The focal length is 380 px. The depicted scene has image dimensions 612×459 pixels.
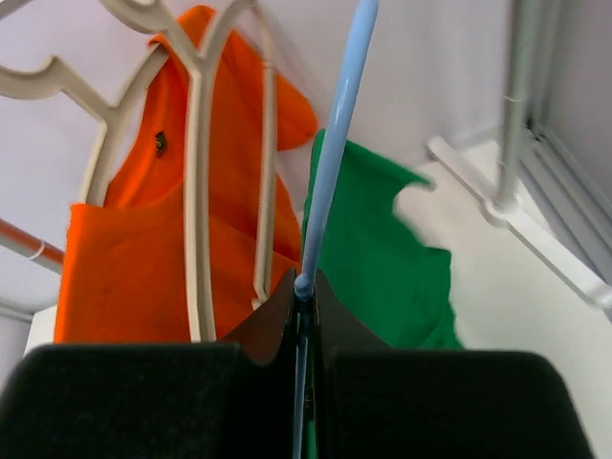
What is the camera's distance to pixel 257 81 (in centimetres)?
45.5

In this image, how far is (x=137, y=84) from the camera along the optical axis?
0.998ft

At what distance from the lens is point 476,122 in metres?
0.666

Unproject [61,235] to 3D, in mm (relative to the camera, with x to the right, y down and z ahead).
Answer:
(-472, 7, 703)

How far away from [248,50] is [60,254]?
0.298 meters

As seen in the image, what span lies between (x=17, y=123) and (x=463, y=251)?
26.25 inches

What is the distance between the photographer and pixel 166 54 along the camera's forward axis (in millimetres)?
330

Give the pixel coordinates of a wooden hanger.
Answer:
[196, 172]

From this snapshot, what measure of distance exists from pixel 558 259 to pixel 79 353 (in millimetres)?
601

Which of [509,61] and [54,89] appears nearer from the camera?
[54,89]

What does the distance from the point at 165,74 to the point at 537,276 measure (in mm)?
535

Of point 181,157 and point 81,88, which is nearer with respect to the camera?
point 81,88

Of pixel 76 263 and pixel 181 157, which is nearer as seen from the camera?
pixel 76 263

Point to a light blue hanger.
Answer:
[330, 162]

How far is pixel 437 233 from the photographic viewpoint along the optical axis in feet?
2.016

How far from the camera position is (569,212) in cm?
57.1

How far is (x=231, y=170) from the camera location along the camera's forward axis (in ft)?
1.337

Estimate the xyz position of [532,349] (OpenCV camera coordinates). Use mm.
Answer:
(293, 155, 489)

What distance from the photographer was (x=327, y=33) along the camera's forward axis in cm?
48.4
